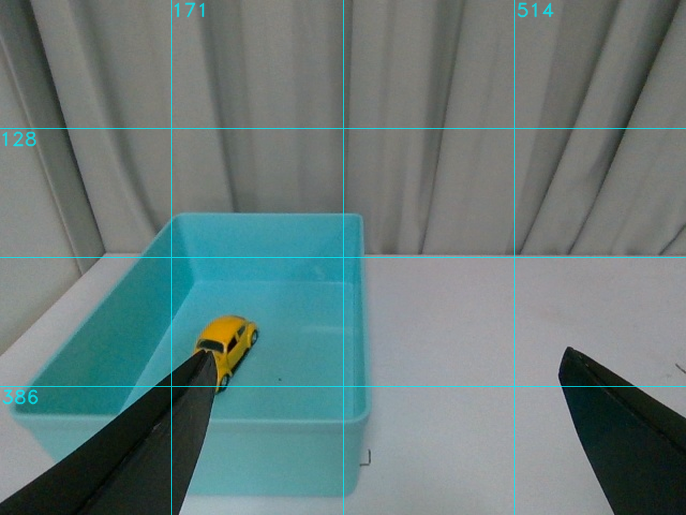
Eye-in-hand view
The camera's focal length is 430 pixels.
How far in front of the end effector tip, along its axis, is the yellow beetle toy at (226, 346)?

Roughly 23.3 cm.

